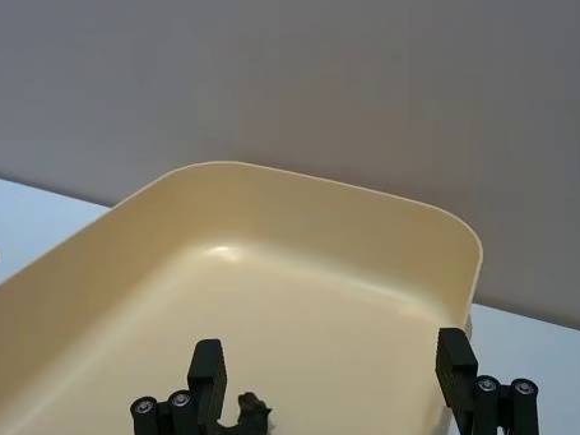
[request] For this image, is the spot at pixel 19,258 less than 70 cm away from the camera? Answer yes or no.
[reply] yes
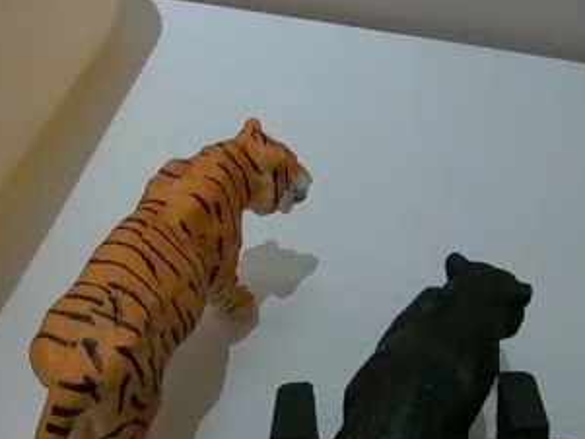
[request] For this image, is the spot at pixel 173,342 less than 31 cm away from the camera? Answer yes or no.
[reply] yes
